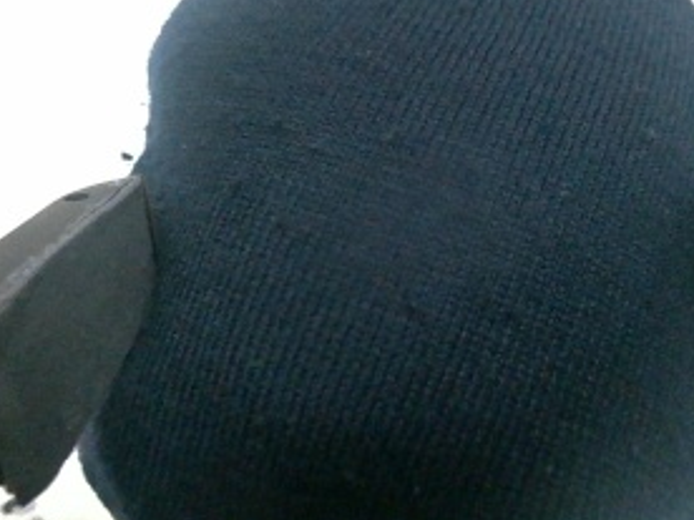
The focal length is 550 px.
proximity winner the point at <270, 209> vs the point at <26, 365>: point at <26, 365>
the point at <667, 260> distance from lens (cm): 8
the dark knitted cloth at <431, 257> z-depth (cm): 9
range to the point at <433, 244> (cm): 9
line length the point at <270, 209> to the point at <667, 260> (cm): 7
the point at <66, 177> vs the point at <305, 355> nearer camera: point at <305, 355>
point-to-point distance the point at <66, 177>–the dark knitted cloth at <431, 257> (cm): 14
